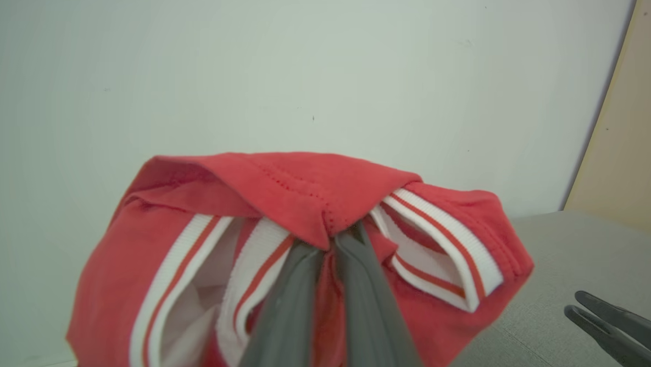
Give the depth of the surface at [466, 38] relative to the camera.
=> approx. 69.0 cm
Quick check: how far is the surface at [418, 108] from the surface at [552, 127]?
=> approx. 69.2 cm
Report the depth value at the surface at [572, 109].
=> approx. 99.8 cm
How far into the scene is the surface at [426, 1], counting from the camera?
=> approx. 61.0 cm
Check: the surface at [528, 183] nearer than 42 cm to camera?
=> no
